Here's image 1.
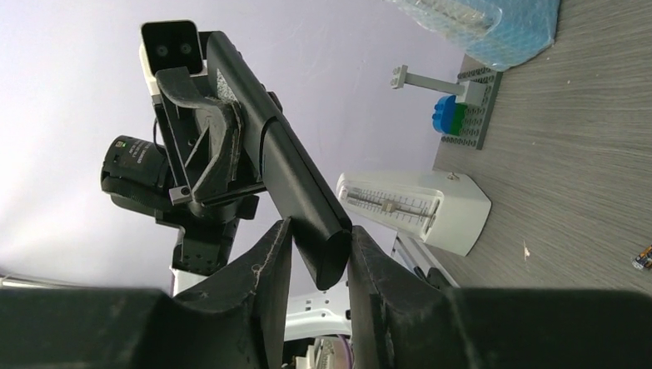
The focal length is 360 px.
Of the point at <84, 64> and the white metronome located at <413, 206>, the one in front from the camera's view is the white metronome located at <413, 206>.
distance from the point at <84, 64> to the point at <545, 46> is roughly 762 mm
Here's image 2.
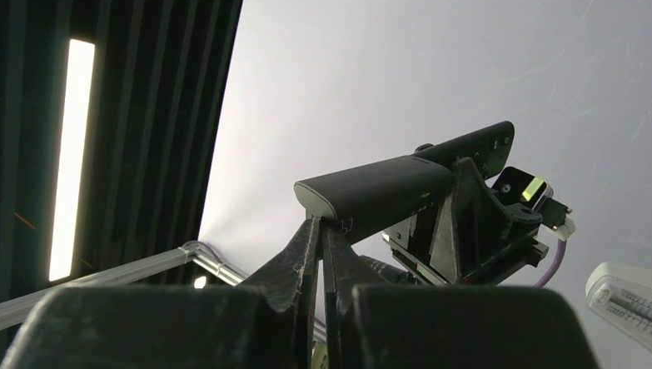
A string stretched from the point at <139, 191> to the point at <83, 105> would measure 624 mm.
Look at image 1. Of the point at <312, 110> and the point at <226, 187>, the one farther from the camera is the point at <312, 110>.
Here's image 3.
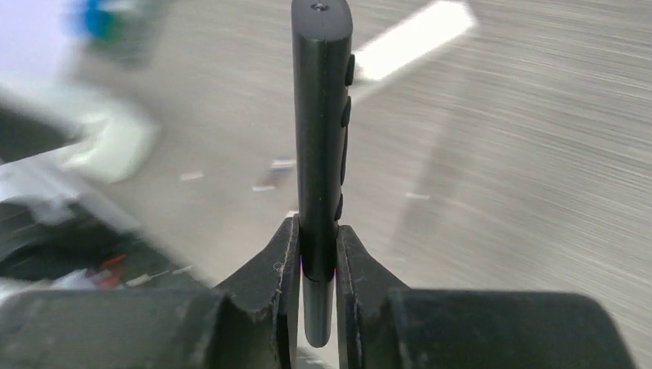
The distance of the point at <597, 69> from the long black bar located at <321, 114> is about 309 mm.
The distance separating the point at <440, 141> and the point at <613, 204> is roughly 142 mm.
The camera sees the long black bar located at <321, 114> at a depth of 86 mm.
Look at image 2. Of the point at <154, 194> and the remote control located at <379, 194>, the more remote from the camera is the point at <154, 194>.
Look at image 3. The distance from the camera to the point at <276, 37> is 412 mm.
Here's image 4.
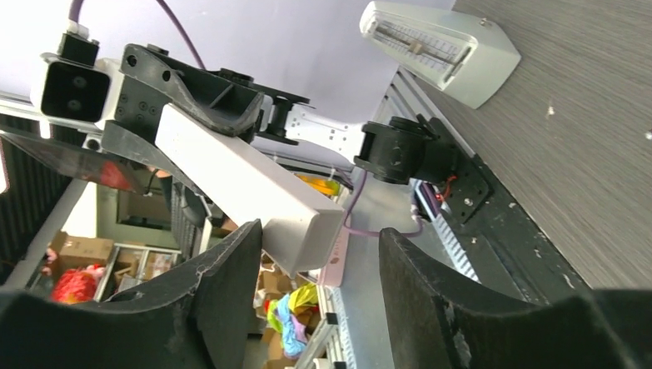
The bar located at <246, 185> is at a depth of 160 mm.
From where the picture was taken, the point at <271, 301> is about 3425 mm away.
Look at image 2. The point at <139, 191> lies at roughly 2135 mm from the camera.
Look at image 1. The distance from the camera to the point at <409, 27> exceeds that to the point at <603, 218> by 389 mm.
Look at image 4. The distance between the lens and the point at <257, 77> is 743 mm.
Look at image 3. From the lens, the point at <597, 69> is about 289 mm away.
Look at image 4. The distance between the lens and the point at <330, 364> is 811 mm.
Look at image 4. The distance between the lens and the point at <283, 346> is 2895 mm.
